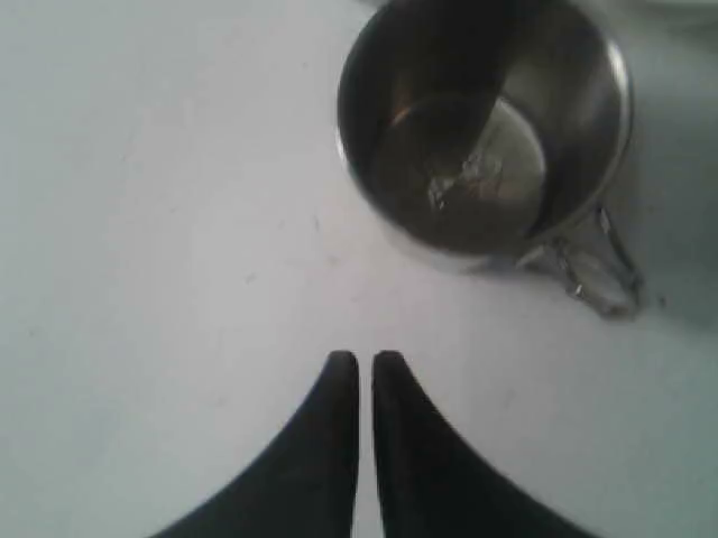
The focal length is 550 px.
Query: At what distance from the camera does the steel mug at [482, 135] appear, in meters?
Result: 0.238 m
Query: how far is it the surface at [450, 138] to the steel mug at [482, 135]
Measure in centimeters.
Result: 1.4 cm
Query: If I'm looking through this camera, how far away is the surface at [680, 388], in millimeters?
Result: 211 mm
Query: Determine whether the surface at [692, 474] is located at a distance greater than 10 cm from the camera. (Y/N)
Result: Y
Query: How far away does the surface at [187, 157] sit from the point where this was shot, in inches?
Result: 9.8 in
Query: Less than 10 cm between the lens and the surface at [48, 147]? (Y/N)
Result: N
